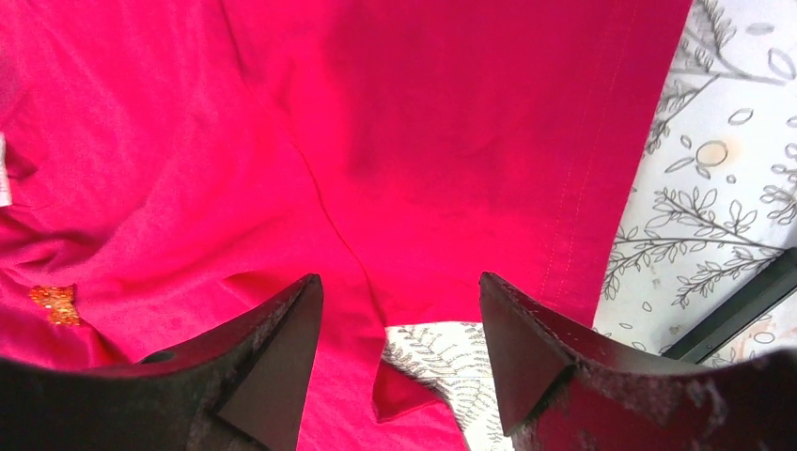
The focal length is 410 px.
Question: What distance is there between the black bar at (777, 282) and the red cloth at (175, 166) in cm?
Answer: 25.9 cm

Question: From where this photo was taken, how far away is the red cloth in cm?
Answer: 20.2 cm

